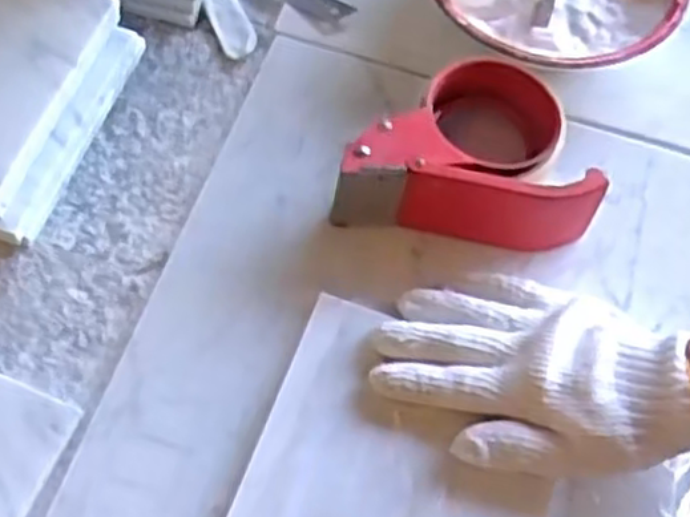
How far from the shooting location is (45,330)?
1.738ft

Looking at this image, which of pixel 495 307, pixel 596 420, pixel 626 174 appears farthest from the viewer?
pixel 626 174

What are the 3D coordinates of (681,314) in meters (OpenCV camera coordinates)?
(0.196, 0.032, 0.540)

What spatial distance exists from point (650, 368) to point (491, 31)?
0.777 ft

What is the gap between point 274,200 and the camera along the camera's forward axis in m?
0.557

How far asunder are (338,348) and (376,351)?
0.022 meters

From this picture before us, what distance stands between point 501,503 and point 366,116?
0.252 metres

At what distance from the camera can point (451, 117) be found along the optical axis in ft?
1.858

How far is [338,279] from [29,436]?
0.618 ft

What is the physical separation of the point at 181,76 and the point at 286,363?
218mm

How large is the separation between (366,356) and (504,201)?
4.49 inches

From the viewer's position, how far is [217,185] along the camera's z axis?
0.568 metres

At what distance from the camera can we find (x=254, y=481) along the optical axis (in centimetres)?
48.0

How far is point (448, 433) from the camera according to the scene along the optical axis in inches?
19.16

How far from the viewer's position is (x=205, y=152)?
0.586 metres

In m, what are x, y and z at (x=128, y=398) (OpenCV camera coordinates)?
(-0.117, 0.075, 0.503)

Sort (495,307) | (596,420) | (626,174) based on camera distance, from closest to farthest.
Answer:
1. (596,420)
2. (495,307)
3. (626,174)

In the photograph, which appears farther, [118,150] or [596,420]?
[118,150]

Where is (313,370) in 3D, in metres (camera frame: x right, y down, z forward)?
(-0.017, 0.060, 0.503)

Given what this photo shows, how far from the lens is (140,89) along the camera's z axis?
0.605 meters

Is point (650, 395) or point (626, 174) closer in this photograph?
point (650, 395)

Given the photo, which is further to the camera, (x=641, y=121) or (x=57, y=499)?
(x=641, y=121)

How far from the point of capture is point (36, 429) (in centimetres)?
49.4
